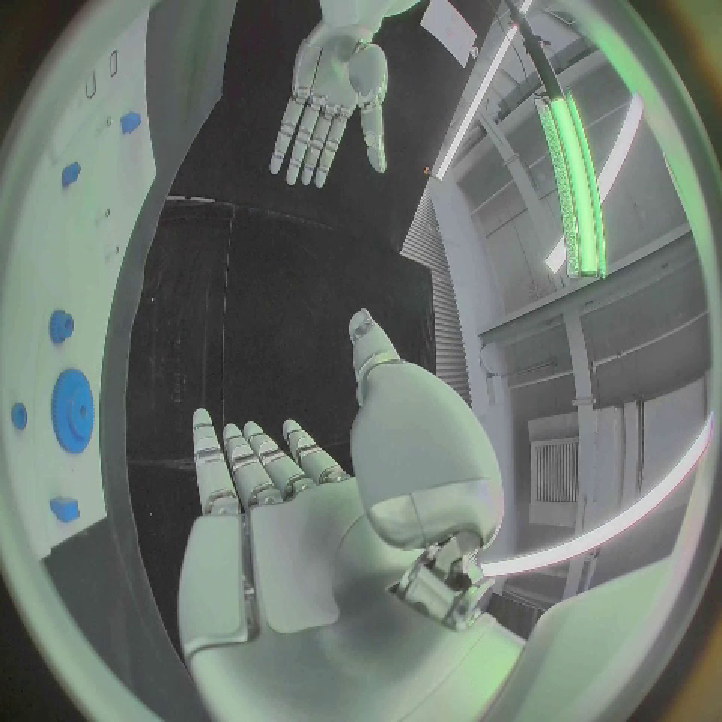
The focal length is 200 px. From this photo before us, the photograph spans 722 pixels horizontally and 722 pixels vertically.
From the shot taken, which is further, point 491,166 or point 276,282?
point 491,166

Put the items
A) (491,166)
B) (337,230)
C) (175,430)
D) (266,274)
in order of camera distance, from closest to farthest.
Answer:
(175,430) → (266,274) → (337,230) → (491,166)

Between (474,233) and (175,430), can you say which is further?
(474,233)

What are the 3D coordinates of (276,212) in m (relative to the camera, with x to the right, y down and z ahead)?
(-0.344, -0.522, 0.764)

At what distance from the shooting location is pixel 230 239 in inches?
26.42

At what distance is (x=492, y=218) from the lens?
2083mm

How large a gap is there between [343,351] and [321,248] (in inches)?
15.73

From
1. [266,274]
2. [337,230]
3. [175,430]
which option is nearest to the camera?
[175,430]

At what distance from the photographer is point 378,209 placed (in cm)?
95.2

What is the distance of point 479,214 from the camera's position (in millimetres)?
2148

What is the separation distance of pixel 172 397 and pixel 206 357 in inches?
7.12

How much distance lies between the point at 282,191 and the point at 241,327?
1.611ft

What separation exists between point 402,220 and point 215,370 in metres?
1.116

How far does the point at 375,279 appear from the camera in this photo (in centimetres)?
105.0

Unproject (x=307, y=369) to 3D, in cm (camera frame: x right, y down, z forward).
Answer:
(-19.5, 2.8, 83.4)

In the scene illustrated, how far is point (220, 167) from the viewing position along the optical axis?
556mm

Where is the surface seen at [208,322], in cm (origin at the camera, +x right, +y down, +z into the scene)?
(-55.1, -11.6, 64.5)

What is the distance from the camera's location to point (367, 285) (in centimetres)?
102.0

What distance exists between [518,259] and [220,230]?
2886 millimetres

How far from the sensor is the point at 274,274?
2.530ft

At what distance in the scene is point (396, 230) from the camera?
106.6 centimetres

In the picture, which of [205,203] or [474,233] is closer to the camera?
[205,203]

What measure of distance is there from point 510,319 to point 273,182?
2.059 metres
